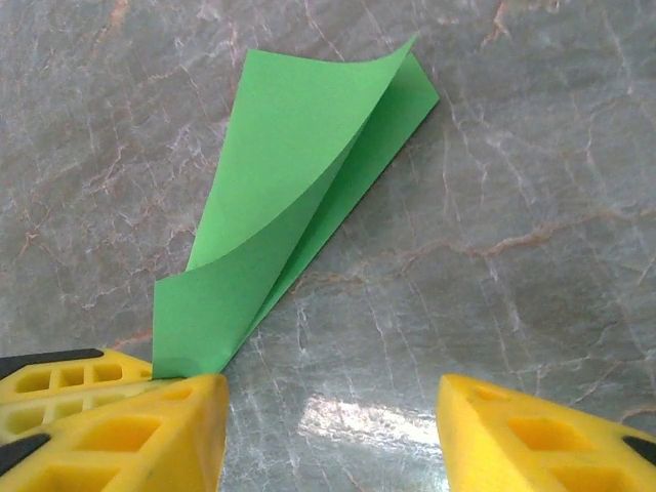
In the wrist camera view, aligning the jaws with the green paper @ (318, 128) takes a move of 1 centimeter to the left and 4 centimeters up.
To be level with the green paper, the gripper must still advance 9 centimeters.
